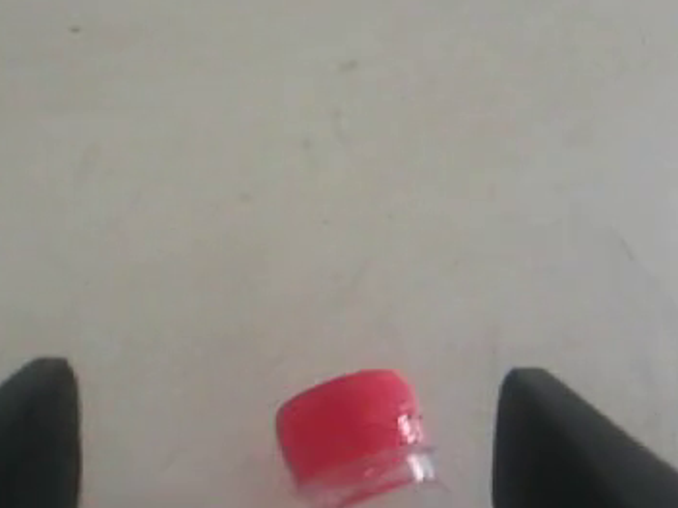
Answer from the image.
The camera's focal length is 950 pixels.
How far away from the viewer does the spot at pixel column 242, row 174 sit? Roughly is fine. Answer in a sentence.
The spot at pixel column 242, row 174 is at a depth of 27cm.

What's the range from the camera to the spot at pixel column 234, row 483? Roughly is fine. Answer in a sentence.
The estimated depth of the spot at pixel column 234, row 483 from the camera is 23cm.

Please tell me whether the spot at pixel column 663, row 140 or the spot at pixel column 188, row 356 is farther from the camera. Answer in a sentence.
Given the spot at pixel column 663, row 140 and the spot at pixel column 188, row 356, the farther one from the lens is the spot at pixel column 663, row 140.

